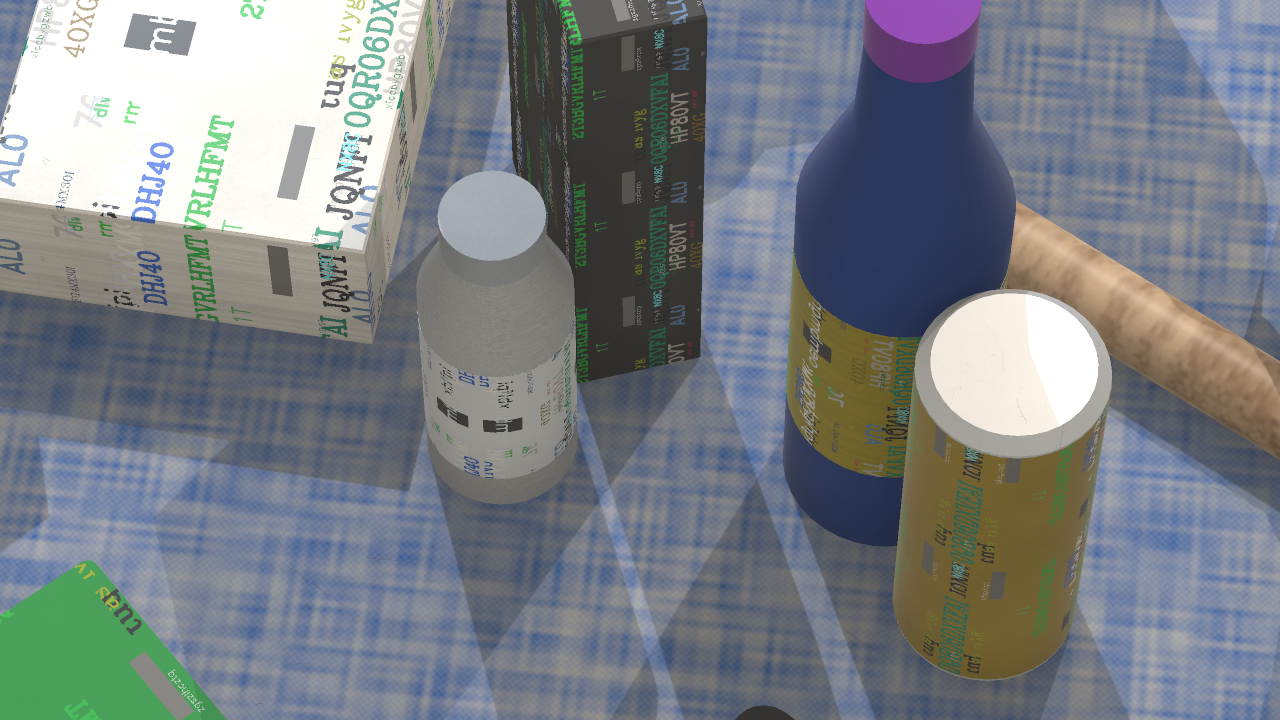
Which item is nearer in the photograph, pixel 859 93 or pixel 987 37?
pixel 859 93

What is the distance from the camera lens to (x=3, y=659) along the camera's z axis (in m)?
1.361

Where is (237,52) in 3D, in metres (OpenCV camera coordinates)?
(-0.121, -0.092, 1.414)

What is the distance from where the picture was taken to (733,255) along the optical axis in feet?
4.713

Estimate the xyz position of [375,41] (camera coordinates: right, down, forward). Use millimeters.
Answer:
(-80, -96, 1416)

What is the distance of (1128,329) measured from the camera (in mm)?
1396

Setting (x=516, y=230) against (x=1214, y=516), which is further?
(x=1214, y=516)

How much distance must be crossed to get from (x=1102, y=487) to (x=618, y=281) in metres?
0.157

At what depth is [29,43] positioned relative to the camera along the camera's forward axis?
1416 millimetres

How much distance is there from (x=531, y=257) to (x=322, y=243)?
3.96 inches

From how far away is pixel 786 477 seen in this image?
1393mm

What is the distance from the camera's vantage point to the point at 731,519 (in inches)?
54.62

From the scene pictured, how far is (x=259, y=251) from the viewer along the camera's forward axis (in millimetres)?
1385

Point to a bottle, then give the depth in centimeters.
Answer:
(497, 343), 131.7 centimeters

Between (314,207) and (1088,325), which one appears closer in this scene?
(1088,325)

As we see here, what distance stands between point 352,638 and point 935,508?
0.613 feet

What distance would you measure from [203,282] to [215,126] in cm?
4.7

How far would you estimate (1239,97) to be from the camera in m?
1.468
